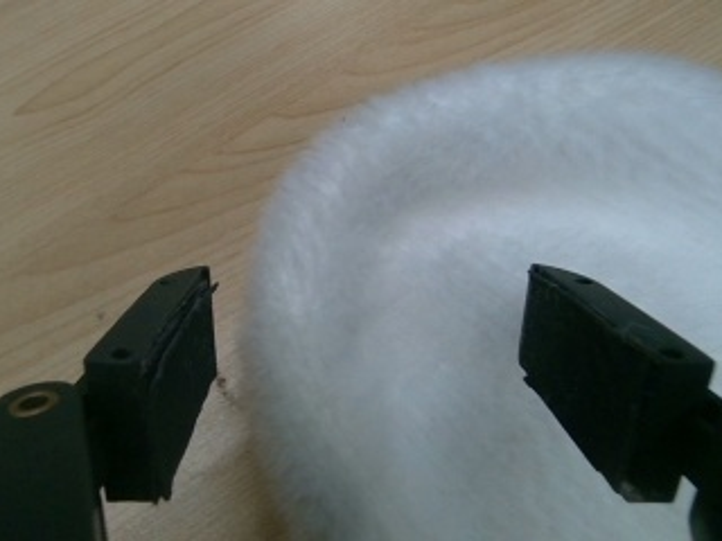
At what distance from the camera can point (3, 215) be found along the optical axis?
0.14 m

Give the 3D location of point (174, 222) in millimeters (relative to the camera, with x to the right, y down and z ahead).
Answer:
(-59, -15, 149)

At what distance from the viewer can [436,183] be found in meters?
0.16

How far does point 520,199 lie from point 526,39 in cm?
6.4

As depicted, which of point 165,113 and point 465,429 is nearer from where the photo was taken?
point 465,429

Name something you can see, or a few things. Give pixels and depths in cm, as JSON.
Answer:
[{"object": "white beanie", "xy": [515, 226], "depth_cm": 15.8}]

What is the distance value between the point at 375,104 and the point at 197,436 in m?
0.12

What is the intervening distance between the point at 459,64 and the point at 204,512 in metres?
0.17

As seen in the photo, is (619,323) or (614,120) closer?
(619,323)

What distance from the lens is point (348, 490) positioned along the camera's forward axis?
127mm

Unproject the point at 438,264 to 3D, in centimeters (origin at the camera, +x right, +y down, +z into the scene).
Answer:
(2.3, -0.2, 15.2)

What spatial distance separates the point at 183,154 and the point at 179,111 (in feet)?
0.06

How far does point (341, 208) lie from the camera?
154 millimetres

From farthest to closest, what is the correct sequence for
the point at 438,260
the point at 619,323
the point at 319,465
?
1. the point at 438,260
2. the point at 319,465
3. the point at 619,323

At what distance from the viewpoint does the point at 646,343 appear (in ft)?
0.24

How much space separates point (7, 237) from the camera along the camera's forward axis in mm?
143

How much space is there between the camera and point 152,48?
168 millimetres

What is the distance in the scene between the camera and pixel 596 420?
82mm
